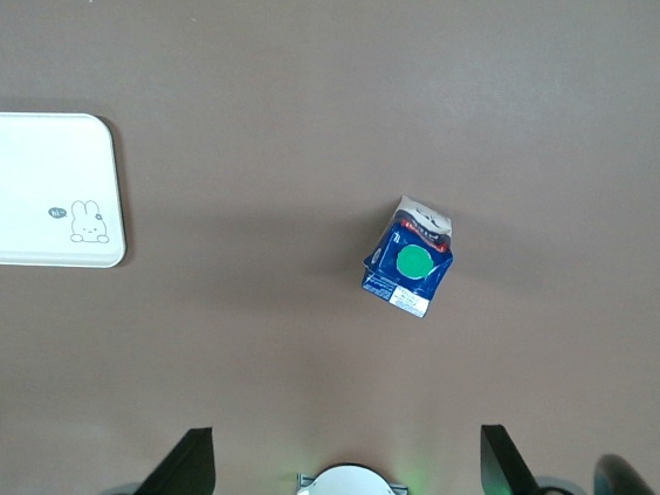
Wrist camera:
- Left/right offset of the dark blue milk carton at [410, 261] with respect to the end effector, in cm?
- 4.6 cm right
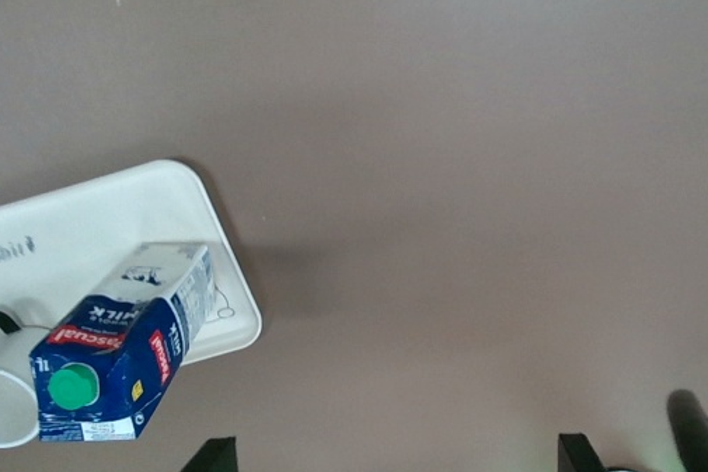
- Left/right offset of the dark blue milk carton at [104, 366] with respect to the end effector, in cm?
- 22.3 cm left
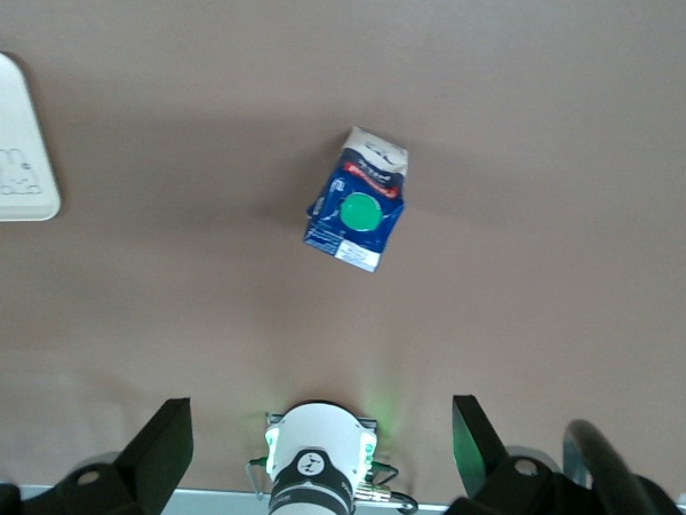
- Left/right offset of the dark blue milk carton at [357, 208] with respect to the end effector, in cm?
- 1.8 cm right
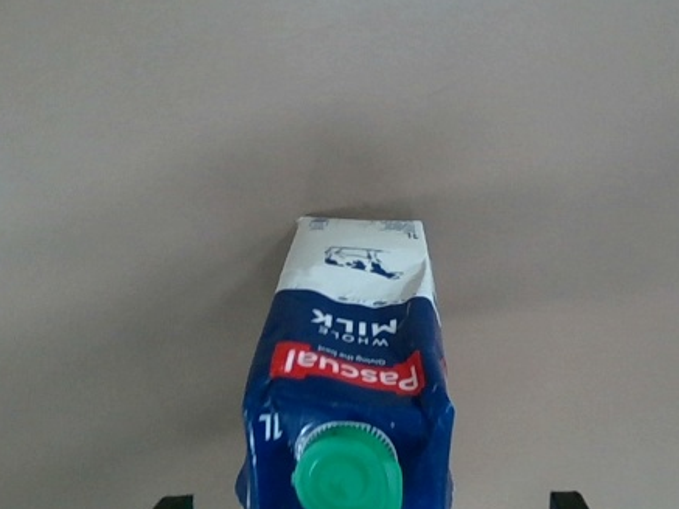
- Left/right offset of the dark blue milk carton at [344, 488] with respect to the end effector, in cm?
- 1.0 cm left
